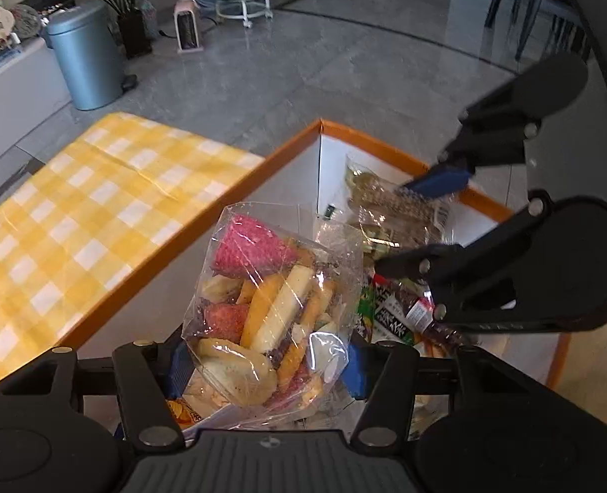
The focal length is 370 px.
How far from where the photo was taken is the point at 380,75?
4.300 ft

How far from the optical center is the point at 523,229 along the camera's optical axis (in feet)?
0.409

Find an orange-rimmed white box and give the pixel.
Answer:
(320, 125)

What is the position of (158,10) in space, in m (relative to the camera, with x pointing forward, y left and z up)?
(1.642, 0.771, 1.309)

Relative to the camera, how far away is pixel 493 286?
0.432 ft

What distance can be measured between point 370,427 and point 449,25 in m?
2.311

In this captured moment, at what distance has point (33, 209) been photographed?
12.91 inches

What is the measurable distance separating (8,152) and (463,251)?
60.56 inches

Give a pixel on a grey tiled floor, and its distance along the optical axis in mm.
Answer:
[368, 55], 1414 mm

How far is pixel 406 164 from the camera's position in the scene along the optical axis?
247 millimetres

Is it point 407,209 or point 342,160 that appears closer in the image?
point 407,209

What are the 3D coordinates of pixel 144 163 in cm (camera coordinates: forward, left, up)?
(37.0, 17.0, 9.0)

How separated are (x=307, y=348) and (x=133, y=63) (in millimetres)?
1732

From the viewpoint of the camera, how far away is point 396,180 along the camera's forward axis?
0.851ft

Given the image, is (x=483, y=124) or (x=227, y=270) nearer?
(x=227, y=270)

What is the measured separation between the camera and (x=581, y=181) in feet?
0.350

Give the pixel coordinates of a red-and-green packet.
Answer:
(398,315)

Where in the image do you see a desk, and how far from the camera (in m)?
[42, 245], 0.299 m

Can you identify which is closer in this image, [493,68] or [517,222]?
[517,222]

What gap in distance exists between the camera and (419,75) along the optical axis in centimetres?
133.5

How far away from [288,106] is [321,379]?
45.48 inches
